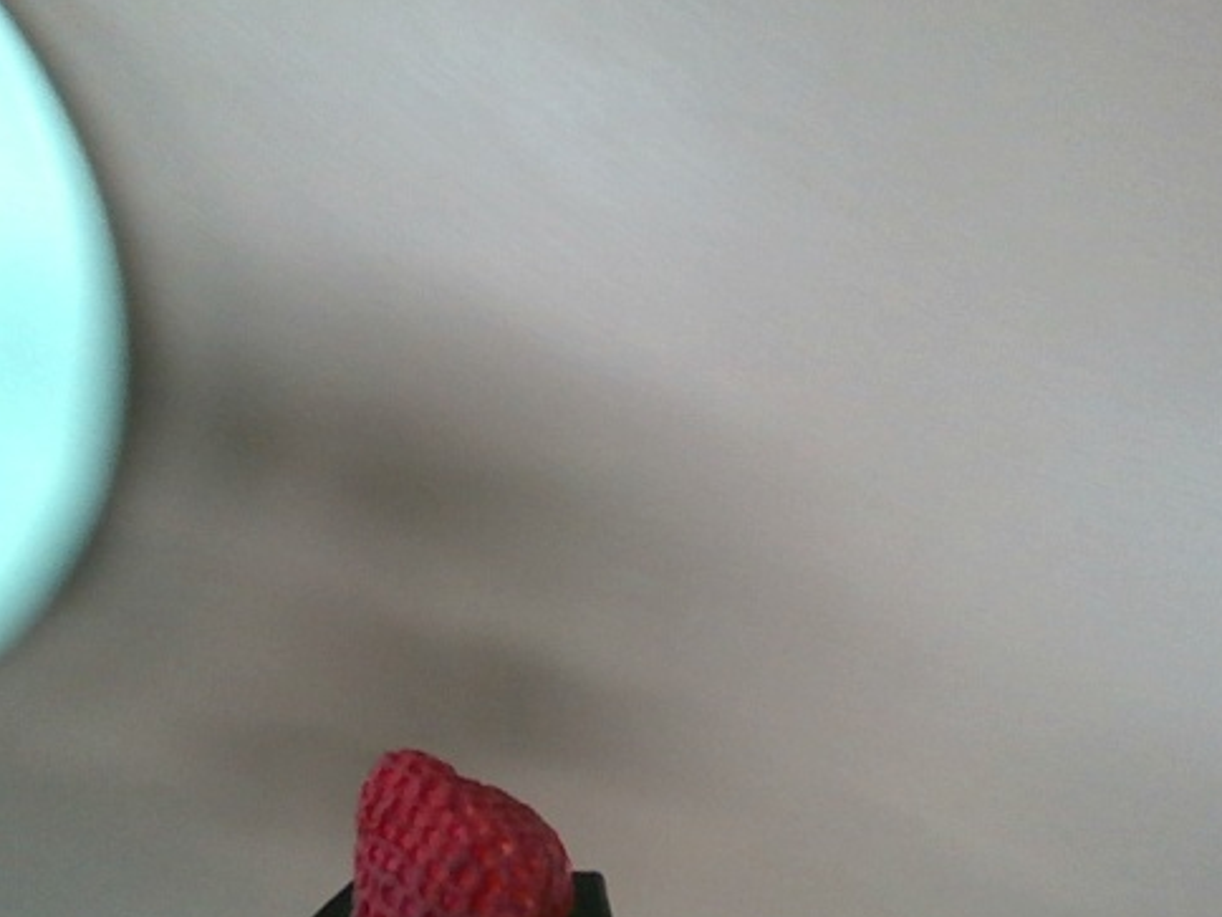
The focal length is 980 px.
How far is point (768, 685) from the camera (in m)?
0.264
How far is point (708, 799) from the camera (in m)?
0.273
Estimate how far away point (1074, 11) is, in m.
0.218
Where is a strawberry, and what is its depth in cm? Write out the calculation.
Pixel: (458, 895)
Endpoints: (349, 891), (570, 908)
Size in the image = sqrt((570 - 349)^2 + (908 - 891)^2) = 222 px
Actual size ≈ 3.1 cm
Depth = focal length * actual size / size in the image = 980 * 3.1 / 222 = 13.7 cm
